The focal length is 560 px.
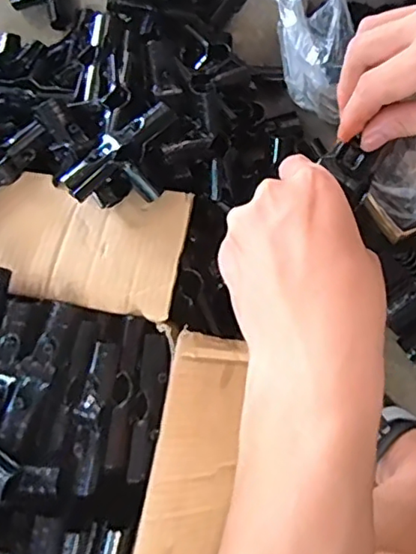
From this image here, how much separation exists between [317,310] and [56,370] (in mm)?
410

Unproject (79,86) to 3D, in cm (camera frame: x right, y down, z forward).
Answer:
(-15.2, -22.9, 66.8)

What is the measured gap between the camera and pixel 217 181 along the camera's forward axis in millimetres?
633

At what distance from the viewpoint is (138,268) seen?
2.074ft

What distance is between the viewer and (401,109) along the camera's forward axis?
11.63 inches

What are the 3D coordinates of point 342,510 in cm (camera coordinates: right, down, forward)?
(5.2, 8.2, 23.1)

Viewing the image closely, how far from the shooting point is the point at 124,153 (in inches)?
23.19

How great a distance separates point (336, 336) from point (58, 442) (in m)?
0.432

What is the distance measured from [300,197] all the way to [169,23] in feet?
1.831

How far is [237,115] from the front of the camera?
2.056 feet

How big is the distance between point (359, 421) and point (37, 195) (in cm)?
51.4

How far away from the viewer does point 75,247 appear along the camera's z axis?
0.646 m

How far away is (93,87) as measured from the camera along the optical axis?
0.657 metres

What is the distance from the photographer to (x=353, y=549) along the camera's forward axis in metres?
0.233

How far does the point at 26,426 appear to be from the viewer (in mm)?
611

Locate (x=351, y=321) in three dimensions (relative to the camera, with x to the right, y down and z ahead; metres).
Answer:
(0.064, 0.018, 0.254)
